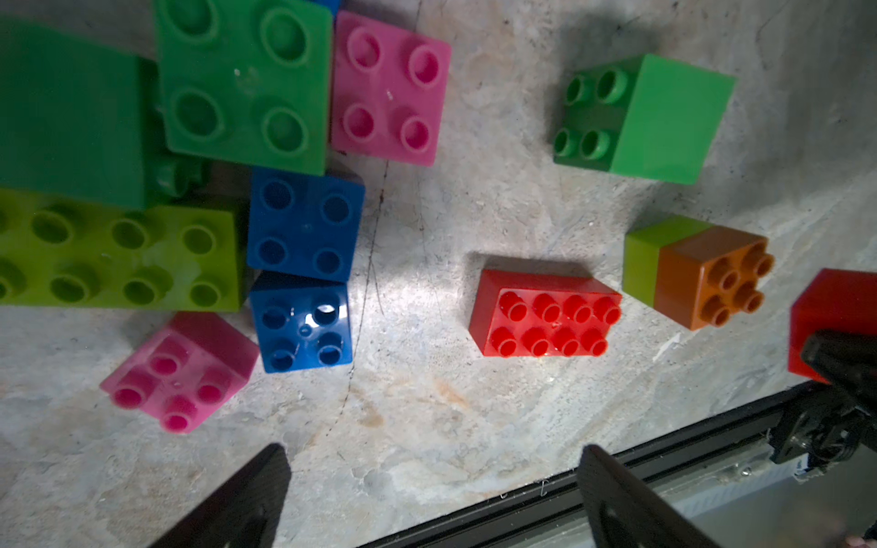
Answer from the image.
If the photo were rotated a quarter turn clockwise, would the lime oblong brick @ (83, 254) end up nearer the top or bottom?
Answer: top
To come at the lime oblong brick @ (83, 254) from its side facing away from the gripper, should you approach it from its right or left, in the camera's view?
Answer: left
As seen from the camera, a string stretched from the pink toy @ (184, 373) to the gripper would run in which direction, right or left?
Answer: right
